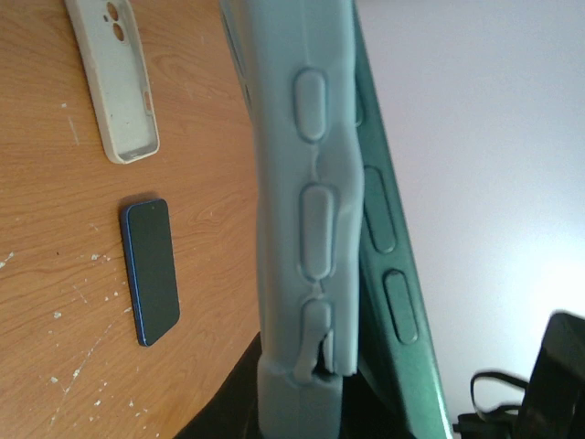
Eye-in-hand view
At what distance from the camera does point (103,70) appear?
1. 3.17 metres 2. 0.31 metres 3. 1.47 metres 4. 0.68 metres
2.
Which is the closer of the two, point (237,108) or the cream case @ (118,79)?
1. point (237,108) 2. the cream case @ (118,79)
2.
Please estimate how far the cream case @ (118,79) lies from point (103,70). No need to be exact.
0.02 metres
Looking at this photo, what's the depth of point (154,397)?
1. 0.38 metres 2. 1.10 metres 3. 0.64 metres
1.
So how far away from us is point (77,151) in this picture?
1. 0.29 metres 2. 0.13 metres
1.
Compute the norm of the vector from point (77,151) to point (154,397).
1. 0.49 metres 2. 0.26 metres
2.
